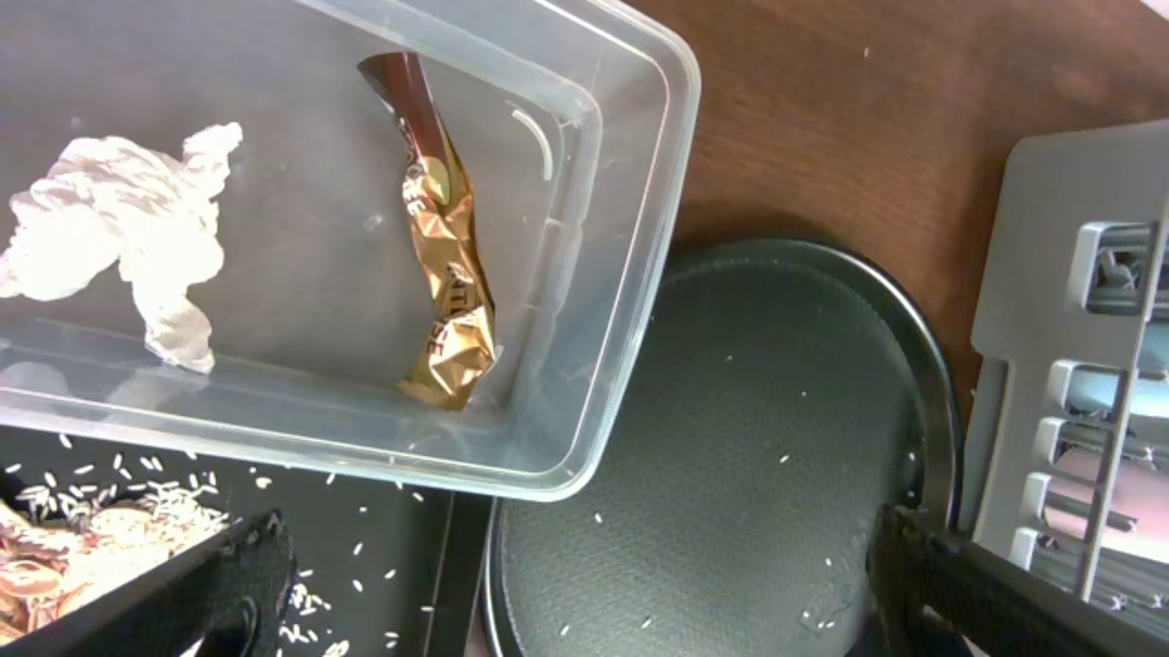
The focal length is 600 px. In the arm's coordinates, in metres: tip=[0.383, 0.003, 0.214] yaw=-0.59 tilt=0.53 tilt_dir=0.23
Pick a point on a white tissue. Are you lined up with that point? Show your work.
White tissue: at (119, 207)
Where the gripper would land: (427, 369)
Offset right in the picture: about -0.111 m
Offset up in the picture: about 0.067 m
Picture right, in the arm's axes = (cos(yaw), sin(yaw)) = (cos(-0.59), sin(-0.59)) = (0.831, -0.556)
Picture up, in the arm's axes = (-sin(yaw), cos(yaw)) = (0.556, 0.831)
Move = offset right * picture right + offset up * picture up = -0.111 * (0.831, -0.556) + 0.067 * (0.556, 0.831) = (-0.055, 0.117) m
New position = tip + move = (0.383, 0.003) + (-0.055, 0.117) = (0.328, 0.120) m
Distance to move = sqrt((-0.055)^2 + 0.117^2) = 0.129 m
Lined up (within 0.02 m)? 0.129 >= 0.02, so no
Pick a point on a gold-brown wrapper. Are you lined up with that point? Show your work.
Gold-brown wrapper: at (457, 358)
Where the gripper would land: (427, 369)
Offset right in the picture: about 0.013 m
Offset up in the picture: about 0.005 m
Picture right, in the arm's axes = (cos(yaw), sin(yaw)) = (cos(-0.59), sin(-0.59)) = (0.831, -0.556)
Picture up, in the arm's axes = (-sin(yaw), cos(yaw)) = (0.556, 0.831)
Move = offset right * picture right + offset up * picture up = 0.013 * (0.831, -0.556) + 0.005 * (0.556, 0.831) = (0.014, -0.003) m
New position = tip + move = (0.383, 0.003) + (0.014, -0.003) = (0.397, 0.000) m
Distance to move = sqrt(0.014^2 + (-0.003)^2) = 0.014 m
Lined up (within 0.02 m)? 0.014 < 0.02, so yes
